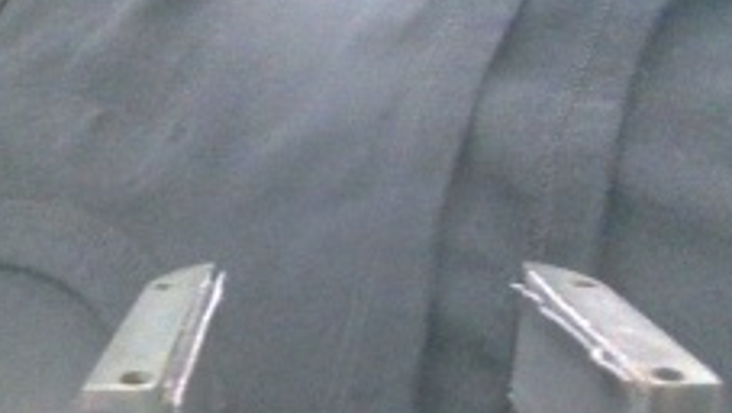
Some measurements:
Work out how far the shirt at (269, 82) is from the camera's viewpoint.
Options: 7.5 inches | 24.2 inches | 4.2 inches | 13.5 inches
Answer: 7.5 inches
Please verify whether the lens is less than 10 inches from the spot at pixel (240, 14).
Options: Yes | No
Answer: Yes
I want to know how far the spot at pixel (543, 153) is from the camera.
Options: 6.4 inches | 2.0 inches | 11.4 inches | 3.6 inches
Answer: 6.4 inches
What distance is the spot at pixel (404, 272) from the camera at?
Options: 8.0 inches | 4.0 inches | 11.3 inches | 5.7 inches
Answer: 5.7 inches
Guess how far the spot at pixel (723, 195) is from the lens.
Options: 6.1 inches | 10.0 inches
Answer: 6.1 inches
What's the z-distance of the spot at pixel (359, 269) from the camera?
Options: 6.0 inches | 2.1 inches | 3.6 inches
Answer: 6.0 inches
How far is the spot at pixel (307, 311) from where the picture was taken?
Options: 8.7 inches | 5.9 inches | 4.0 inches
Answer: 5.9 inches
